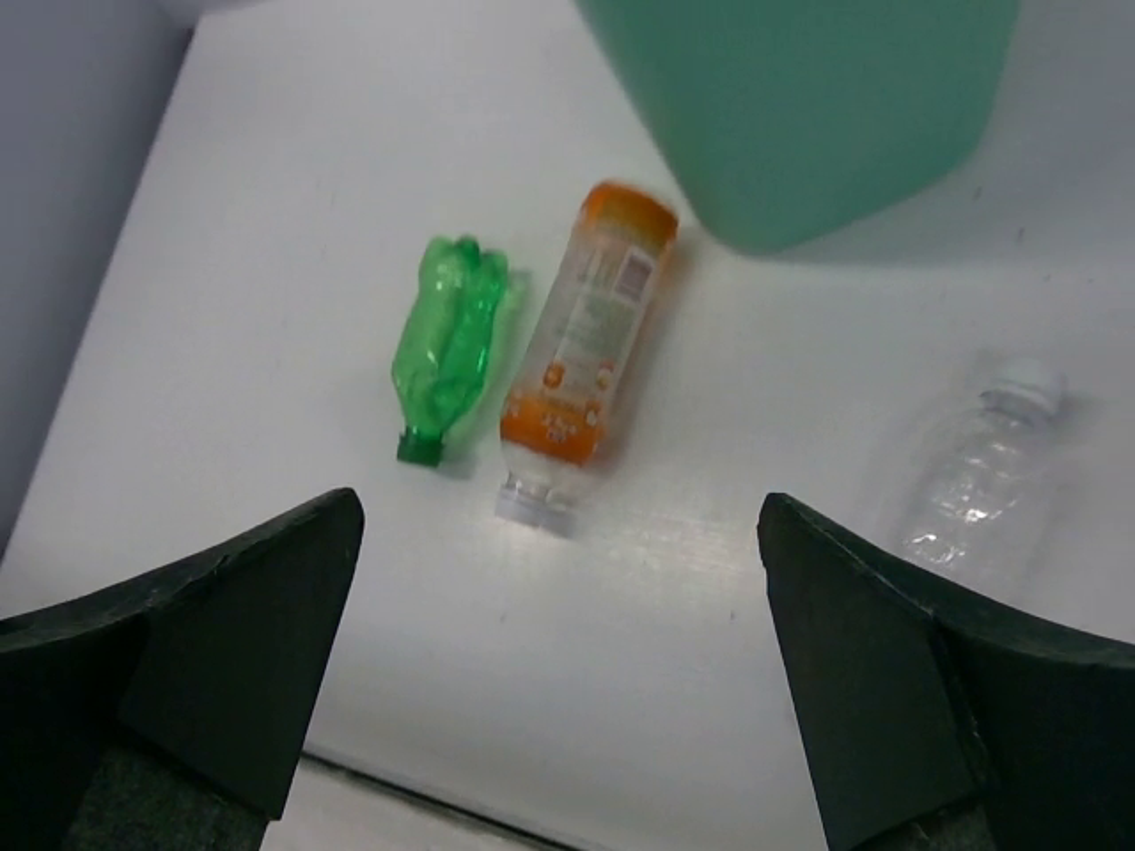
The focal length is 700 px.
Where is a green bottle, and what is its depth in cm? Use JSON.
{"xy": [444, 359], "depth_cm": 46.8}
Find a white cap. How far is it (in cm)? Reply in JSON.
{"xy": [1025, 380], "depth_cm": 32.7}
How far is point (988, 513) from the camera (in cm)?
35.3
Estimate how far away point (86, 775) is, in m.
0.070
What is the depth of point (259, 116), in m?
0.703
